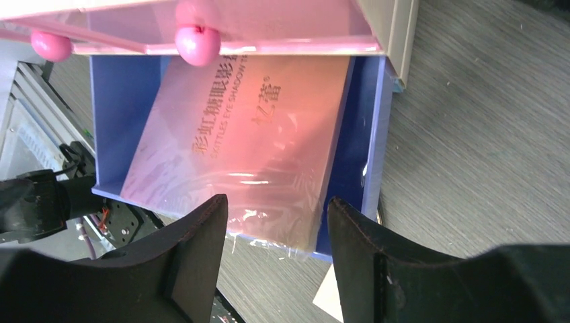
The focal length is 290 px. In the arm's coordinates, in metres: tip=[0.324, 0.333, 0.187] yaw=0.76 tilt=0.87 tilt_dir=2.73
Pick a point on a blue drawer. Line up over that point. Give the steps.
Blue drawer: at (125, 75)
Where the gripper would land: (287, 195)
Gap right in the picture ≈ -0.171 m
Gap up in the picture ≈ 0.086 m
Picture right, in the arm's axes = (cos(yaw), sin(yaw)) = (cos(0.76), sin(0.76)) = (0.725, 0.689)
Picture up, in the arm's axes = (-sin(yaw), cos(yaw)) = (-0.689, 0.725)
Move = gap right · picture right + gap up · picture up = -0.171 · (0.725, 0.689) + 0.086 · (-0.689, 0.725) = (-0.183, -0.055) m
New position = tip + move = (0.324, 0.333) + (-0.183, -0.055) = (0.141, 0.278) m
Distance to move = √((-0.183)² + (-0.055)²) = 0.191 m
Already lined up (within 0.02 m)? 0.191 ≥ 0.02, so no
